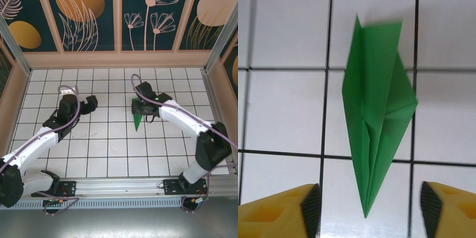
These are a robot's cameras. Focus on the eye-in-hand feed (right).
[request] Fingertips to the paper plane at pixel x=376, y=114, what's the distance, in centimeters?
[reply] 11.6 centimeters
